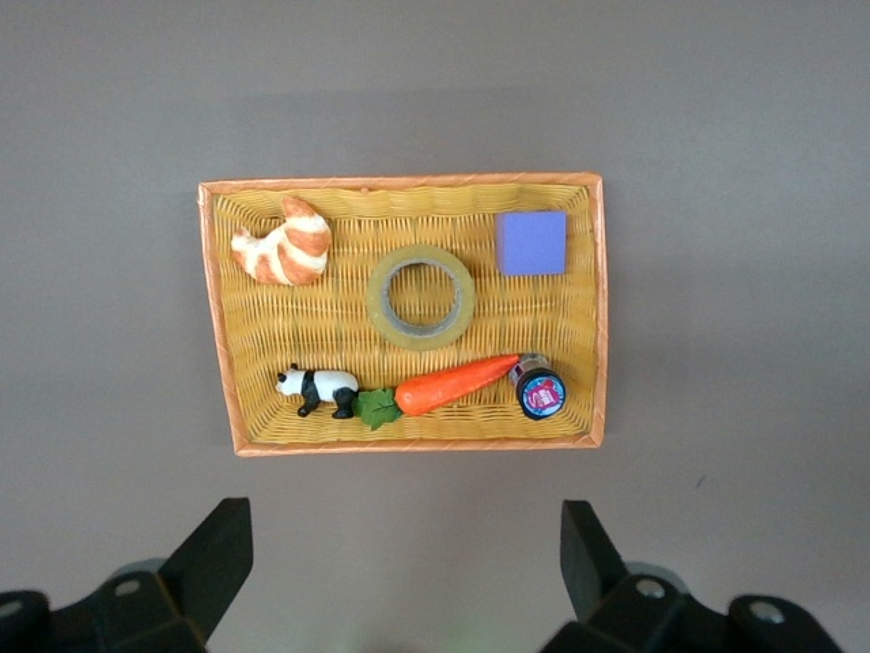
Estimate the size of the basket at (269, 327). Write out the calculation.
Physical size ≈ 40.1 cm
Edges: (212, 318), (606, 308)
Size in pixels = sqrt((606 - 212)^2 + (318 - 308)^2) = 394 px
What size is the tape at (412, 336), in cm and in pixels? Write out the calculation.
Physical size ≈ 11.1 cm
Edges: (367, 297), (475, 297)
Size in pixels = 475 - 367 = 108 px
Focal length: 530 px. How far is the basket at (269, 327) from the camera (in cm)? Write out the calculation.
Distance = focal length * physical size / size in pixels = 530 * 40.1 / 394 = 53.9 cm
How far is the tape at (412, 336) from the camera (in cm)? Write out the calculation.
Distance = focal length * physical size / size in pixels = 530 * 11.1 / 108 = 54.5 cm
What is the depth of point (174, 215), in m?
0.577
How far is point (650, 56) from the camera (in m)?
0.551
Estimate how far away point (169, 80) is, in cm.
55.0
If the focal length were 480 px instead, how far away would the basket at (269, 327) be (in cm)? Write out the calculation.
Distance = focal length * physical size / size in pixels = 480 * 40.1 / 394 = 48.9 cm
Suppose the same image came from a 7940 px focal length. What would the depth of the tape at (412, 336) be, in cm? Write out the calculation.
Distance = focal length * physical size / size in pixels = 7940 * 11.1 / 108 = 816.1 cm
